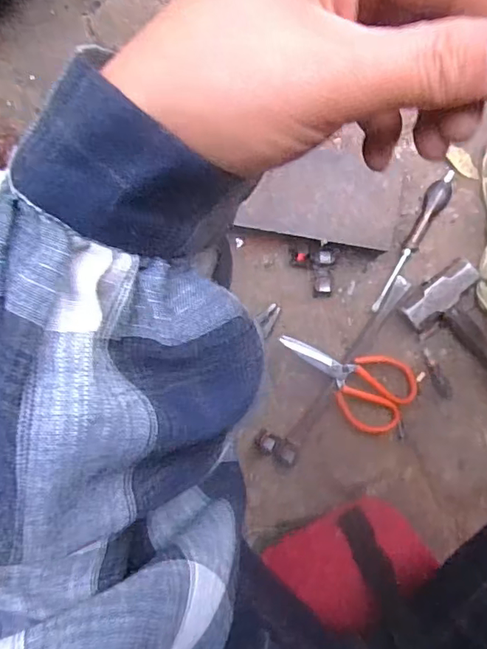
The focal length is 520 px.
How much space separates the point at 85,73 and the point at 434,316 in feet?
2.061

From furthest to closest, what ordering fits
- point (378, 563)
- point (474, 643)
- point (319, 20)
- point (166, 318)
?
point (378, 563), point (474, 643), point (166, 318), point (319, 20)

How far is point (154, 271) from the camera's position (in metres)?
0.174

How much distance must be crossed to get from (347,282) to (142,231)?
59.5cm

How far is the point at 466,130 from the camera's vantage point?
0.157m

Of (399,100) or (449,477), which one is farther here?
(449,477)

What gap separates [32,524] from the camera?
153 millimetres

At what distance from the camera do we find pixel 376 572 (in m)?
0.509

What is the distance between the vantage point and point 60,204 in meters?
0.146

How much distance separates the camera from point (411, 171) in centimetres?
72.1

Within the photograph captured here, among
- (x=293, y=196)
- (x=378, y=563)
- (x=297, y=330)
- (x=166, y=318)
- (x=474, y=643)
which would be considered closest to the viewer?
(x=166, y=318)

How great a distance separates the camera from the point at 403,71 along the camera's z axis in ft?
0.441

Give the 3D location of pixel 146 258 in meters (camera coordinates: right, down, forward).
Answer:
(-0.032, -0.022, 0.172)

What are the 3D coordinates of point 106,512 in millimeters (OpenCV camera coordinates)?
(-47, 65, 179)

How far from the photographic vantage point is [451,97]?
5.58 inches

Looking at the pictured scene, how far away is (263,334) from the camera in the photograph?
0.730 m

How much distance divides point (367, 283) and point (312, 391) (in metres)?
0.169

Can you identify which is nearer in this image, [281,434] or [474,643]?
[474,643]

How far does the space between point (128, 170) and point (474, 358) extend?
0.683m

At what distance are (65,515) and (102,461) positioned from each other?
20 mm

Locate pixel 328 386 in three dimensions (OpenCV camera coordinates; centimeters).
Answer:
(12.0, 8.8, 73.1)

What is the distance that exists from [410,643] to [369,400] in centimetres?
34.4

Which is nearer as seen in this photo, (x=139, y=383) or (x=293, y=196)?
(x=139, y=383)
